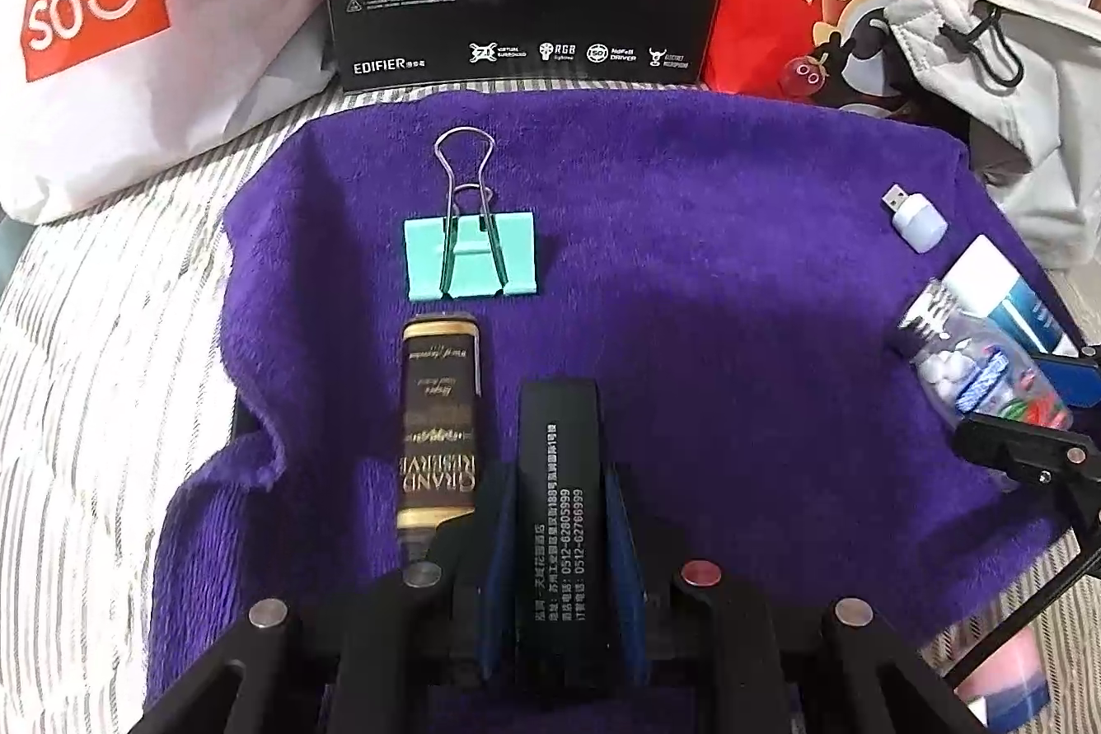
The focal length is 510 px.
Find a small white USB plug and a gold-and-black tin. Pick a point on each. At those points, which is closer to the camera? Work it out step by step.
Small white USB plug: at (915, 216), depth ~ 18.8 cm
Gold-and-black tin: at (437, 427), depth ~ 12.7 cm
Comparison: 12.7 < 18.8
Closer: gold-and-black tin
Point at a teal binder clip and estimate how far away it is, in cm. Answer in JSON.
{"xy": [470, 254], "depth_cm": 15.6}
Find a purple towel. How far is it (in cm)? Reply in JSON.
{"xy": [733, 287], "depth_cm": 17.3}
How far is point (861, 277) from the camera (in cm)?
18.3
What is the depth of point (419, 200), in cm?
17.6
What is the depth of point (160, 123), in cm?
16.5
